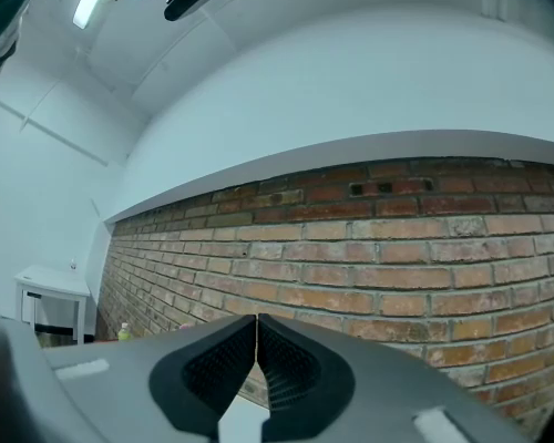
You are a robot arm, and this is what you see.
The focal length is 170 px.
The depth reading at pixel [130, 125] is 168.8 cm.
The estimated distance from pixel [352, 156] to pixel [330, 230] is 20.0 cm.
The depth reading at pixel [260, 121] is 51.8 cm.
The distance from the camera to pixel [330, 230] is 43.6 cm.
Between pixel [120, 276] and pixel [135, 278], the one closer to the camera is pixel [135, 278].
